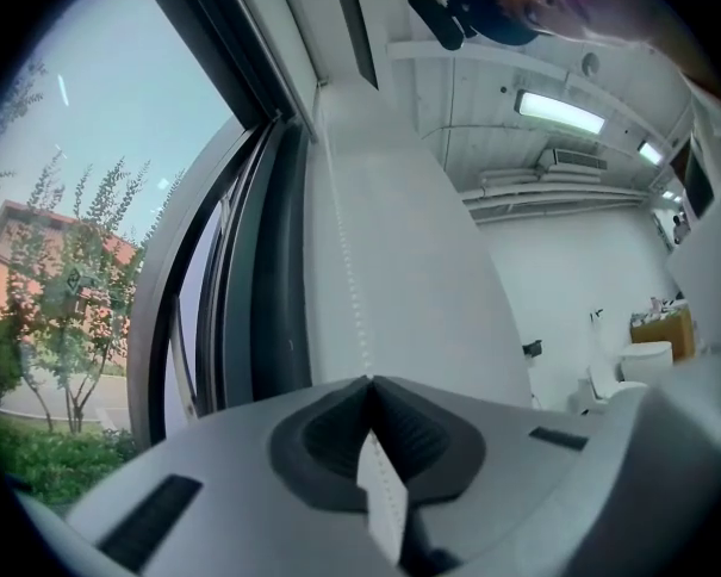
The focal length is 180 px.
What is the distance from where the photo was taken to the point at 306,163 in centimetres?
31.5

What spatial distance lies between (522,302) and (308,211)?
2050 mm

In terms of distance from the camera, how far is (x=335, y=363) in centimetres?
18.4

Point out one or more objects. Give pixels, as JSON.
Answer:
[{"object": "bead chain", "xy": [348, 268]}]

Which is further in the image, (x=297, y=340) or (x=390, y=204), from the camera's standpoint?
(x=390, y=204)

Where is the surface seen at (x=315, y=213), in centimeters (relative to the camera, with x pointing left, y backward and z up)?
(7.0, -26.0, 11.4)

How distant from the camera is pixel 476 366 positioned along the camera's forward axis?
148 mm

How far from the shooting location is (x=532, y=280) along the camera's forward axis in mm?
1438

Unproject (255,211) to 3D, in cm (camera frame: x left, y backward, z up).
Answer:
(13.4, -20.2, 9.8)

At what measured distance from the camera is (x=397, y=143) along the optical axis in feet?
0.897

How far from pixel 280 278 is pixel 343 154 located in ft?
0.905

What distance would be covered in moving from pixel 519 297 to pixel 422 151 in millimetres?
1912

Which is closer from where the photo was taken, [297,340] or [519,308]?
[297,340]

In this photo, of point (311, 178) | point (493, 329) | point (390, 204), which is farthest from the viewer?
point (311, 178)

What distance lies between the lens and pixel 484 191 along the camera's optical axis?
54.02 inches

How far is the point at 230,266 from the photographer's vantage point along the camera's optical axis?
0.154 metres

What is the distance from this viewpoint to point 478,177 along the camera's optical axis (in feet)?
4.790

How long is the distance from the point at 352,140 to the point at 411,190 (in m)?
0.211
